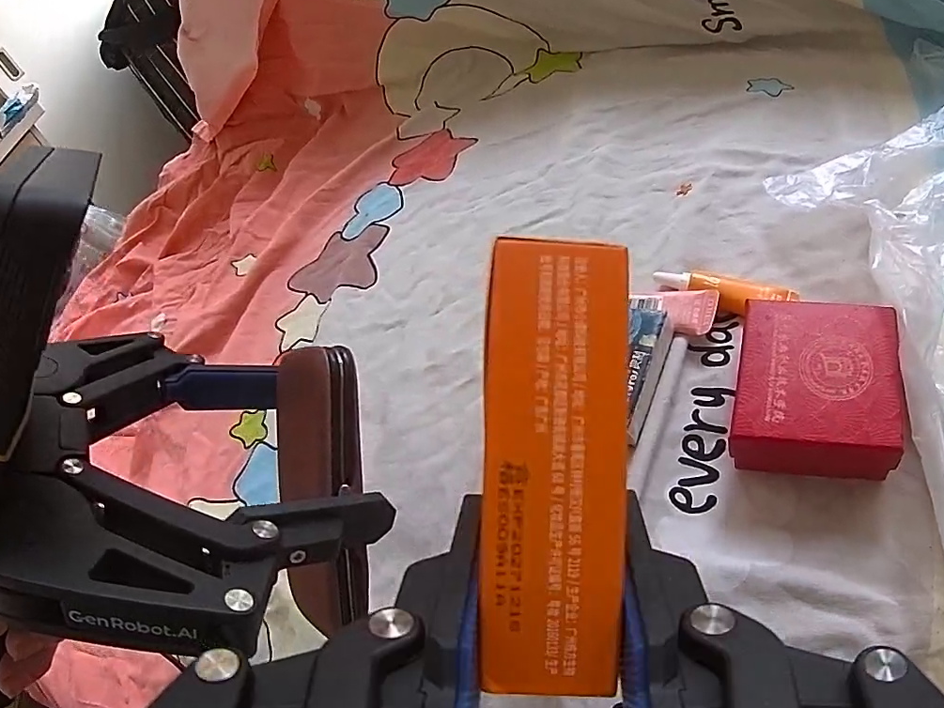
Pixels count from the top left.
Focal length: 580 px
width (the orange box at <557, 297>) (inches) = 0.9
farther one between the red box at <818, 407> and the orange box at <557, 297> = red box
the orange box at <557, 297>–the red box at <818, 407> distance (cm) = 15.2
